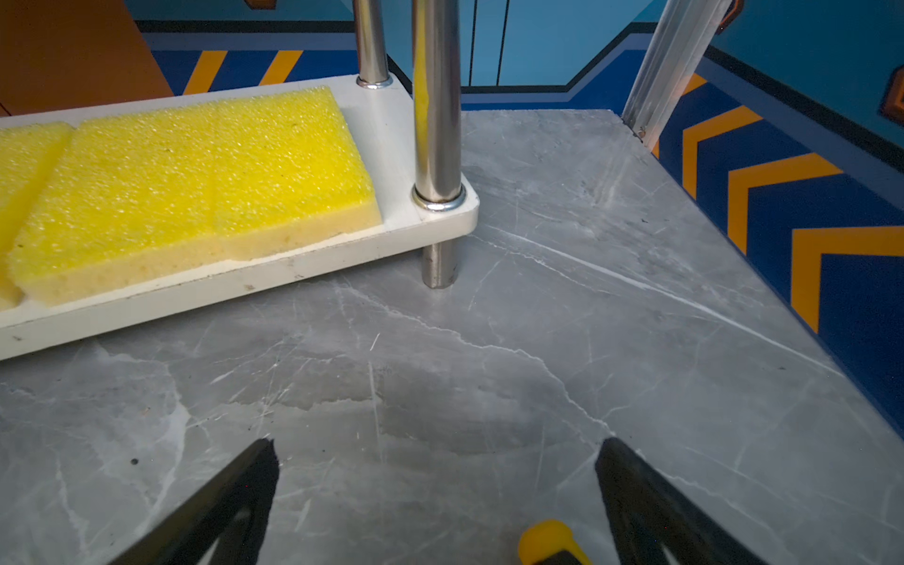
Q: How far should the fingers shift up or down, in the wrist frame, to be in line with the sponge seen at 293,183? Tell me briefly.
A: Should be 57 mm up.
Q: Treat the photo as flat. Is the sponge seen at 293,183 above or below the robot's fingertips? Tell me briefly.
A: In the photo, the sponge seen at 293,183 is above the robot's fingertips.
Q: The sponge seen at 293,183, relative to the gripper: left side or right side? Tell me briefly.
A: Left, no doubt.
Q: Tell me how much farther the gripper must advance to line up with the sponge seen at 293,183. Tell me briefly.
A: I'd say 86 mm.
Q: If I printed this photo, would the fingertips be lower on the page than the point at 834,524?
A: No.
